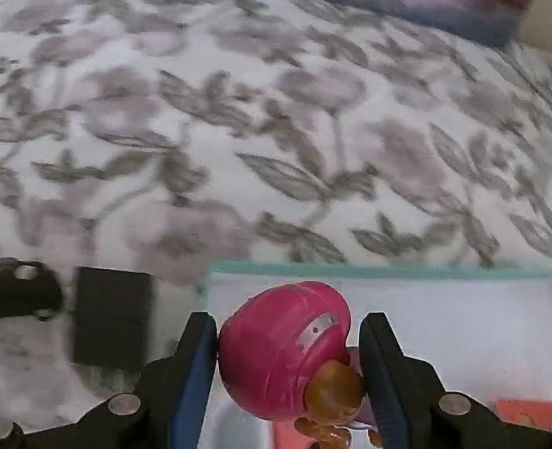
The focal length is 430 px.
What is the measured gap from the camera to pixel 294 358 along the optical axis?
9.8 centimetres

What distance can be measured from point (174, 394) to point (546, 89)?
0.475 meters

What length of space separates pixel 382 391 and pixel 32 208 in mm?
238

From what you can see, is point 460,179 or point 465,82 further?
point 465,82

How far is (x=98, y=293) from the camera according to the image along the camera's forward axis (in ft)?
0.654

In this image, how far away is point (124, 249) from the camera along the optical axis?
24.0 cm

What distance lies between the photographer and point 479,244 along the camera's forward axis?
0.929 feet

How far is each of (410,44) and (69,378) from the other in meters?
0.382

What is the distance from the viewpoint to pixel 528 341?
253 mm

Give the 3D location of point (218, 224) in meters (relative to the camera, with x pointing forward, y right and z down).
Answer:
(0.256, -0.035, 0.000)

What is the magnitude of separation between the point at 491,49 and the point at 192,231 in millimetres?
367

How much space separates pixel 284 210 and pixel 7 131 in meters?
0.205

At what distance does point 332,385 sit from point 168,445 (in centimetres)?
4.5

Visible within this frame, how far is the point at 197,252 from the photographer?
247mm

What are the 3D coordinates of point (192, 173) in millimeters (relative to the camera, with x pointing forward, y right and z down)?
(267, -53, -32)

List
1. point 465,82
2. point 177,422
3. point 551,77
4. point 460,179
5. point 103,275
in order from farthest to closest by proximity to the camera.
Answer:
1. point 551,77
2. point 465,82
3. point 460,179
4. point 103,275
5. point 177,422

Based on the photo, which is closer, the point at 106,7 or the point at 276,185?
the point at 276,185

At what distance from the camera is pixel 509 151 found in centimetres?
32.6

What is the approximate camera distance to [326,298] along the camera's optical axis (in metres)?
0.106

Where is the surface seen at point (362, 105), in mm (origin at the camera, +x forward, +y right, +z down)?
(316, 66, -91)

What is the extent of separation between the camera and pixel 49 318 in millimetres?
214

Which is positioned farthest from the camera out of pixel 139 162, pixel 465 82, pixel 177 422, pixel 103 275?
pixel 465 82

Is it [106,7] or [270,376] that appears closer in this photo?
[270,376]
